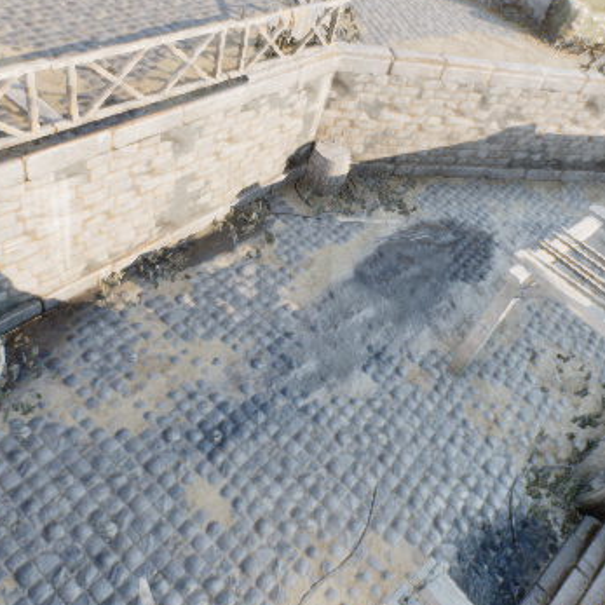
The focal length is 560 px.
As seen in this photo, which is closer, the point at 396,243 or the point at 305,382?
the point at 305,382

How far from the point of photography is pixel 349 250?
508 inches

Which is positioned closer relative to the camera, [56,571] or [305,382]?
[56,571]

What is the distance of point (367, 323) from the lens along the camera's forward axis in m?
11.5

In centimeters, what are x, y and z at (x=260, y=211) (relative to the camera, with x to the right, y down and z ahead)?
(-99, -219, 1310)

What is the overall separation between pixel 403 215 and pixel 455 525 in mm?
7773

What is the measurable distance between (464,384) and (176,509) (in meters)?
5.83

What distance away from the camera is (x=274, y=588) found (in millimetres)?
7946

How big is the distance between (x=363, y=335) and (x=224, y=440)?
3.60 meters

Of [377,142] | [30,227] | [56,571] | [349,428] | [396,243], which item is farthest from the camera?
[377,142]

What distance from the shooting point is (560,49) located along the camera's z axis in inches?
626

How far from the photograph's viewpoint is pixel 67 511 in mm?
7972

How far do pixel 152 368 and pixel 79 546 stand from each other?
291 cm

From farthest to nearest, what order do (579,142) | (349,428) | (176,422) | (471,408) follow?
(579,142) > (471,408) > (349,428) > (176,422)

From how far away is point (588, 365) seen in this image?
40.0 ft

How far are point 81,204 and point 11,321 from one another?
2.28 meters

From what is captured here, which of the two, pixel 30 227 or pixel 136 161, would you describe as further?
pixel 136 161

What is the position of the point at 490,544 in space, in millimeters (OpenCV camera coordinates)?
(2949, 3743, 9047)

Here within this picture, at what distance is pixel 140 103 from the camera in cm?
876

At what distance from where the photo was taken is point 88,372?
30.8 ft

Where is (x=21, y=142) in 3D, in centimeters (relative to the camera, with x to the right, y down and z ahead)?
(-385, -222, 755)

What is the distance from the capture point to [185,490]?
851 centimetres

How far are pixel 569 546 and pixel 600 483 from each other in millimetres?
1331
